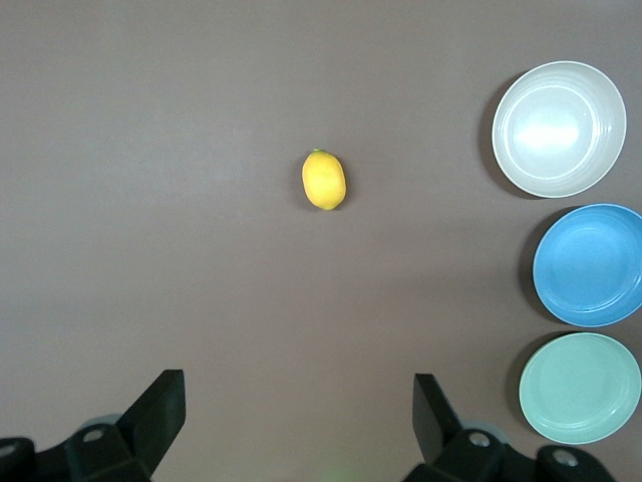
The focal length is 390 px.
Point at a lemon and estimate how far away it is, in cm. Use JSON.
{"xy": [324, 180], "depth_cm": 55.9}
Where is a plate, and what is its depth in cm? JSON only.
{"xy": [580, 386], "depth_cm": 65.2}
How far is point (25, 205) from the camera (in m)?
0.630
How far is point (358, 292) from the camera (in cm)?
64.4
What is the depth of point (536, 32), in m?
0.578
